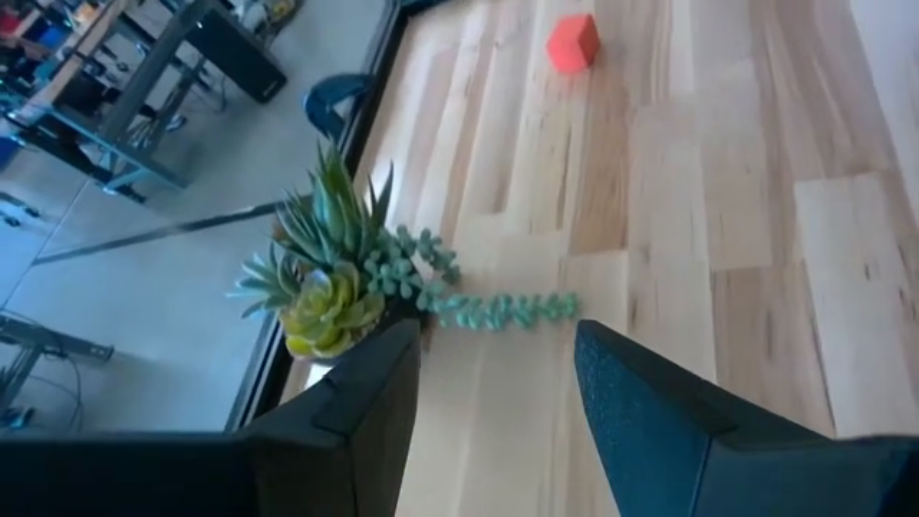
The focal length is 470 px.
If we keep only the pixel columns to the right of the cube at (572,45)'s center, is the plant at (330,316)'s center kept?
No.
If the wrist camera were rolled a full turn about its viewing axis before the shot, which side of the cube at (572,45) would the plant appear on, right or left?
Left.
